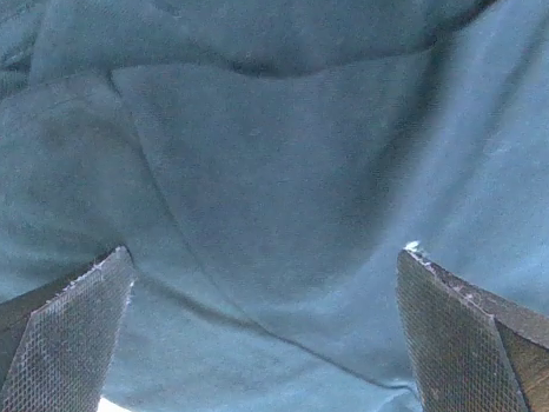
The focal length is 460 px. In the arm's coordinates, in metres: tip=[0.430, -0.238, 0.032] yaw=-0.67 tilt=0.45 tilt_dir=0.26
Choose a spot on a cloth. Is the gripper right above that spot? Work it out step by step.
Cloth: pixel (255, 101)
Spot straight below the gripper: (251, 242)
Error right in the image ≈ 0.002 m
Error up in the image ≈ 0.049 m
Image right, in the arm's axes = (cos(yaw), sin(yaw)) = (cos(-0.67), sin(-0.67)) = (0.784, -0.621)
Image up, in the arm's axes = (-sin(yaw), cos(yaw)) = (0.621, 0.784)
Move = error right × image right + error up × image up = 0.002 × (0.784, -0.621) + 0.049 × (0.621, 0.784) = (0.032, 0.037) m
Goal = tip + move = (0.430, -0.238) + (0.032, 0.037) = (0.462, -0.201) m
Length of the move = √(0.032² + 0.037²) = 0.049 m
Lined up (within 0.02 m)? 0.049 ≥ 0.02, so no
